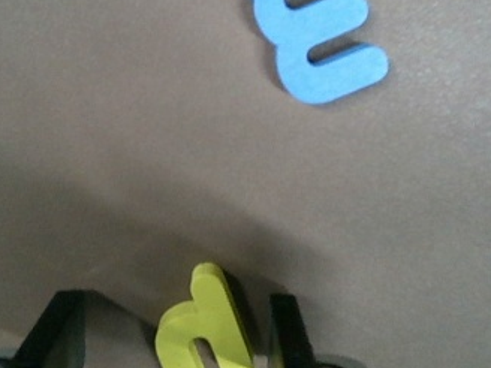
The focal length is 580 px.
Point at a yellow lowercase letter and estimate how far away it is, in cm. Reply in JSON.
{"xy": [207, 332], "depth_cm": 14.9}
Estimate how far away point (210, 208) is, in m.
0.149
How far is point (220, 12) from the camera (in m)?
0.138
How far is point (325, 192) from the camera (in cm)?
14.7
